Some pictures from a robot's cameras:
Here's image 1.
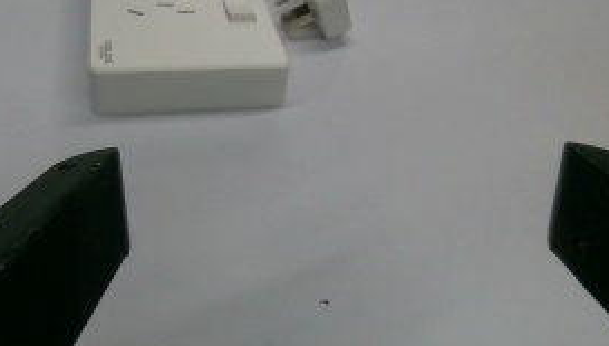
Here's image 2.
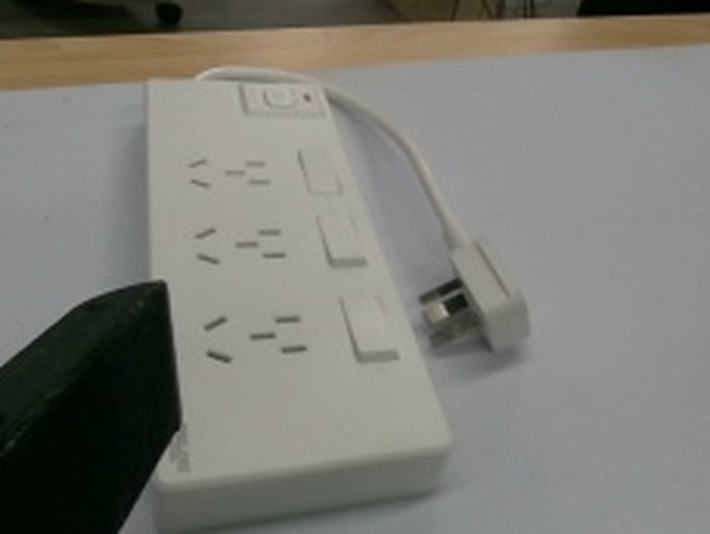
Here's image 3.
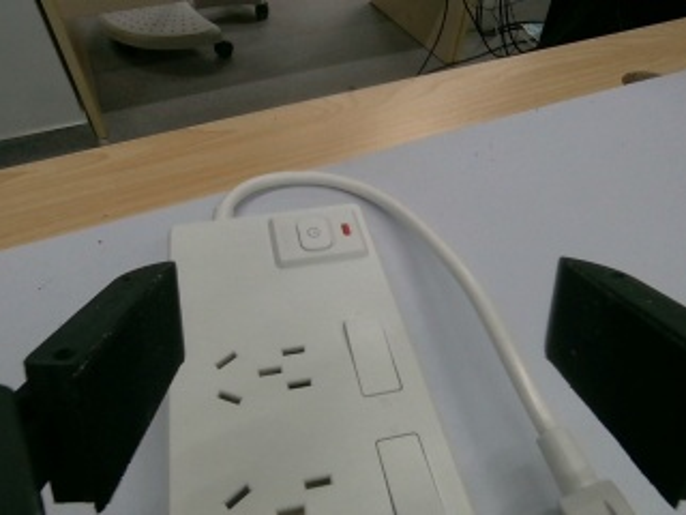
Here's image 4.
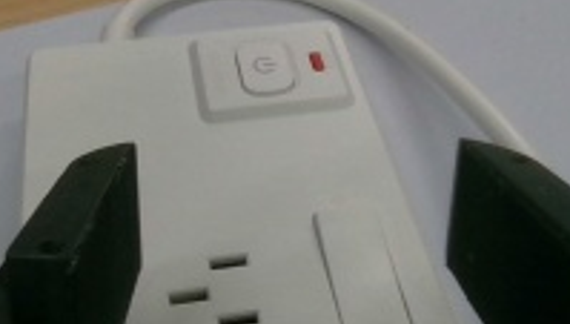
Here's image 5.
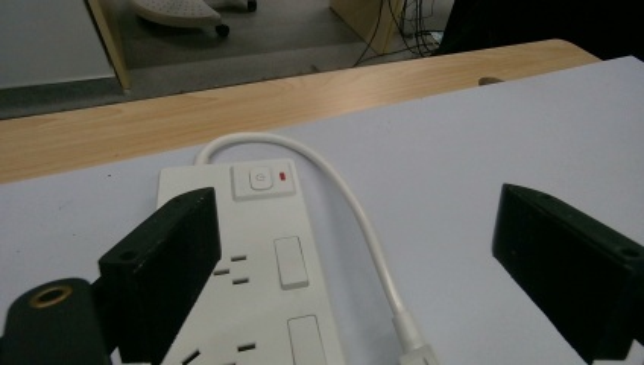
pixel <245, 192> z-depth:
0.199 meters
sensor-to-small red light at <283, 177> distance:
0.211 meters
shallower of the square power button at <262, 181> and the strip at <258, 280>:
The strip
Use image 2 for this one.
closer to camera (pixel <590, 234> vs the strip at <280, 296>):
The strip at <280, 296>
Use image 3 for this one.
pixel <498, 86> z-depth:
0.380 meters
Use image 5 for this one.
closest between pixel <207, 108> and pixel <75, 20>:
Pixel <207, 108>
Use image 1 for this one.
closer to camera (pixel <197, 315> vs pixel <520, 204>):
Pixel <197, 315>
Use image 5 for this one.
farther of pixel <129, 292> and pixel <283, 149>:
Pixel <283, 149>
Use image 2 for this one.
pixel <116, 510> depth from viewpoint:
0.083 meters
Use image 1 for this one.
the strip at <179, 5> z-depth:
0.229 meters
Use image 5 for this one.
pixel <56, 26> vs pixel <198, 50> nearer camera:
Pixel <56, 26>
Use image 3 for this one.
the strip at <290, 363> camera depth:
0.160 meters
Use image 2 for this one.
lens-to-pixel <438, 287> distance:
0.288 meters
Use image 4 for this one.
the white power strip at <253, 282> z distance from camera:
0.127 meters
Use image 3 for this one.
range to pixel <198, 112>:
1.414 meters
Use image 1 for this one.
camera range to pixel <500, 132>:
0.253 meters
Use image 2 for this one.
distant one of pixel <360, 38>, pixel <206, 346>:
Pixel <360, 38>
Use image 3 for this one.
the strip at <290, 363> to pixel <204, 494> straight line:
0.048 meters
